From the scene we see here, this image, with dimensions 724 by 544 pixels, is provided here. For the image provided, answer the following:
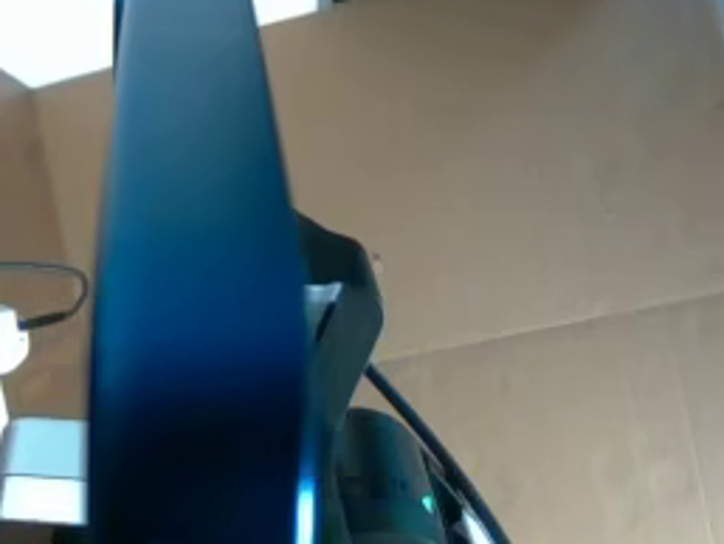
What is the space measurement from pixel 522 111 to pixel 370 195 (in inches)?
7.18

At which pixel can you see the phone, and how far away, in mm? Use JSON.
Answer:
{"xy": [192, 308], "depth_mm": 57}

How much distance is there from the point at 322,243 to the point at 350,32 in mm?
788

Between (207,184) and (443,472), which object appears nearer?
(207,184)

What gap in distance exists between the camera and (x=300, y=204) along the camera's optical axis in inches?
40.17

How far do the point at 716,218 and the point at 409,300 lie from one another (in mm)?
328

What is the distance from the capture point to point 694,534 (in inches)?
42.02

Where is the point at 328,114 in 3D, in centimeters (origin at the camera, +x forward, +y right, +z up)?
(102.3, -4.1, 17.2)

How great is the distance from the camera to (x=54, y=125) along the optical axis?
1053mm

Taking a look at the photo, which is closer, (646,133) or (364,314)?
(364,314)

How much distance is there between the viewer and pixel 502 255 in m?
1.038

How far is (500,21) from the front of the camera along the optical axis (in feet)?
3.408

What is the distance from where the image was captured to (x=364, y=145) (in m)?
1.025

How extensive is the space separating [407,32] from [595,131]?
0.739ft

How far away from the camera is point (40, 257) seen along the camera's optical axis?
0.951m

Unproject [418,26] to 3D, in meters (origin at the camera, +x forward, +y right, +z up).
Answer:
(1.032, 0.055, 0.264)

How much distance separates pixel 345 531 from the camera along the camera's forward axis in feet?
0.948
